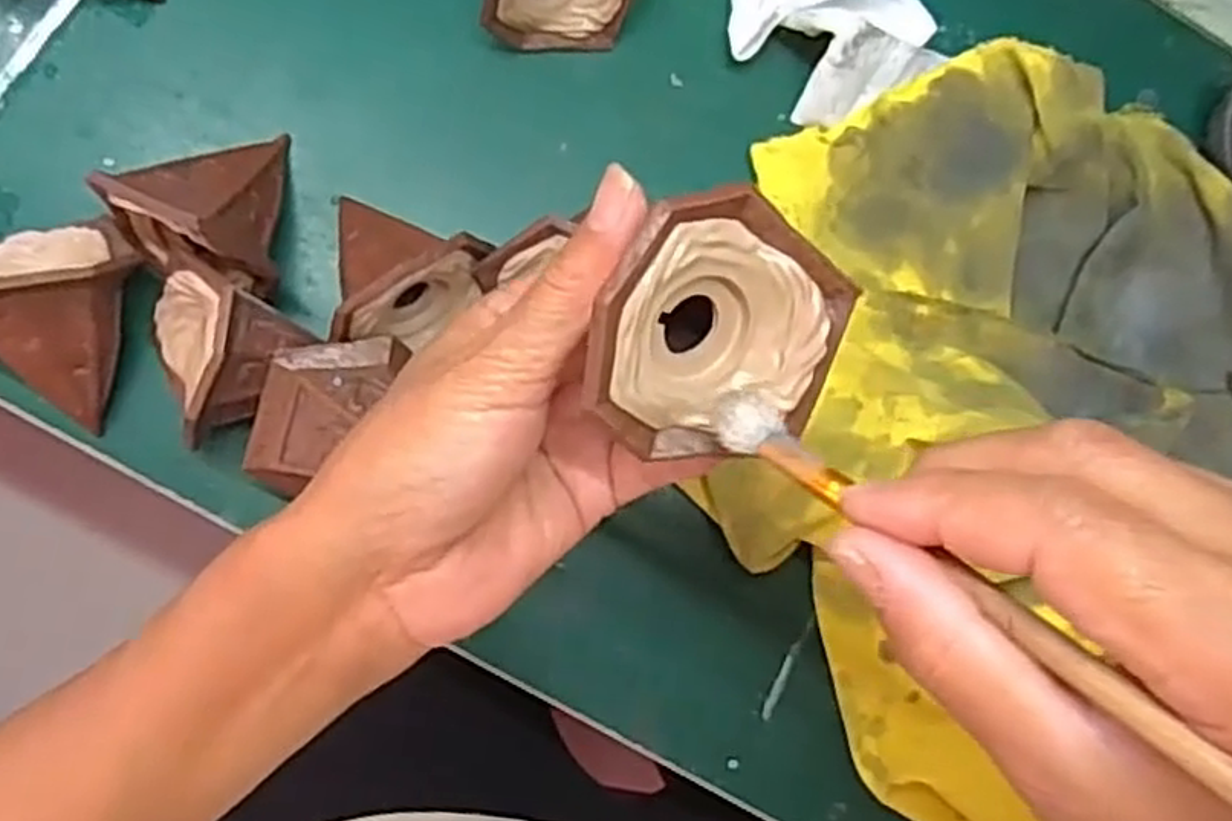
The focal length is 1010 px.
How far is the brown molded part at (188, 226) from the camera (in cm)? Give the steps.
Edge pixels: (88, 184), (287, 184)
True span ≈ 7.0 cm
Span in the image = 287 − 88 = 199 px
Distance = focal length × true span ÷ span in the image = 1010 × 7.0 ÷ 199 = 35.5 cm
